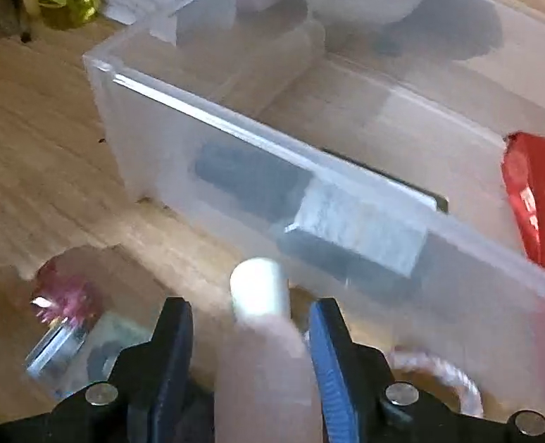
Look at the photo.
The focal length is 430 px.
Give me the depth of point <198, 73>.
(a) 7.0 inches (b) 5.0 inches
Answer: a
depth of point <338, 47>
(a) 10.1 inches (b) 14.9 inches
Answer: a
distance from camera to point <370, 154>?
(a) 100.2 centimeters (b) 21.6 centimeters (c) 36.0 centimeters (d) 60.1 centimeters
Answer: b
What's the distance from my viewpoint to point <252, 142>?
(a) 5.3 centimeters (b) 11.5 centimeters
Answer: b
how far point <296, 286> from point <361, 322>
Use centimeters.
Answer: 2.9 centimeters
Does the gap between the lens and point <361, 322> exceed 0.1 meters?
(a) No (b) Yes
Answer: b
